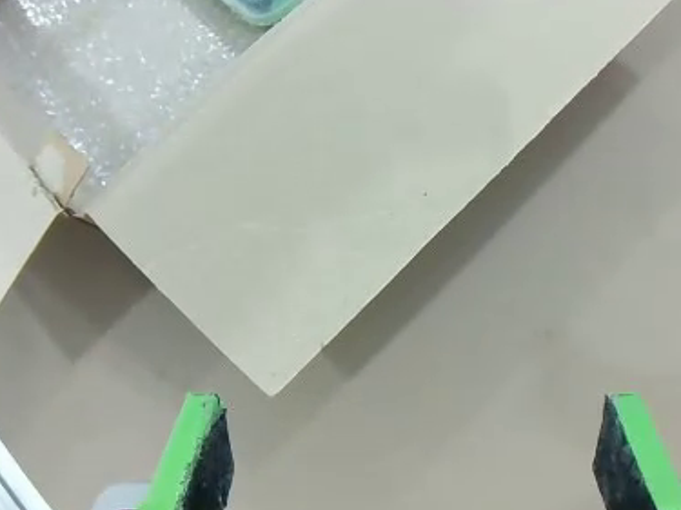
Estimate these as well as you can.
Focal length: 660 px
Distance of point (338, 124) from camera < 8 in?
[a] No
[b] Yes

a

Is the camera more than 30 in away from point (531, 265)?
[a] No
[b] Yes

a

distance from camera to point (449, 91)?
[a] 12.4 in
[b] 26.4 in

a

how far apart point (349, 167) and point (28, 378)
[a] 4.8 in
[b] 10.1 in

b

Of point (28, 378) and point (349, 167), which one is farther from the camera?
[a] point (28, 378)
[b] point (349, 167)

a

